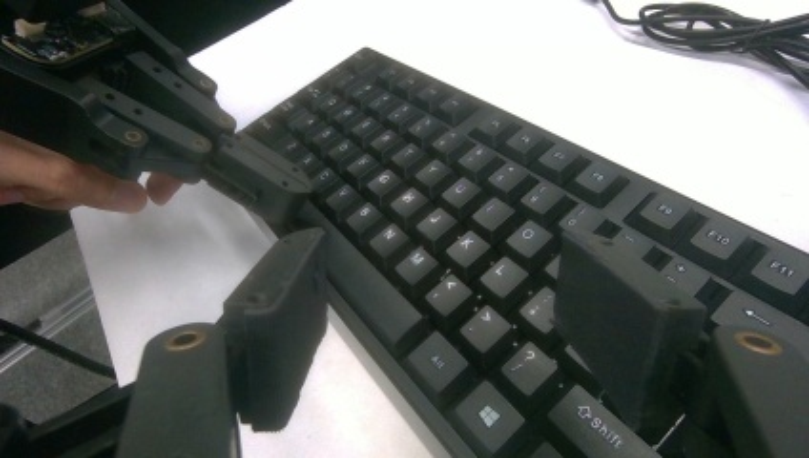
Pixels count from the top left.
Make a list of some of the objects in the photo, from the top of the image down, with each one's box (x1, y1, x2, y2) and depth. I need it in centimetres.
- coiled black cable: [601, 0, 809, 90], 20.9 cm
- black keyboard: [242, 50, 809, 456], 17.8 cm

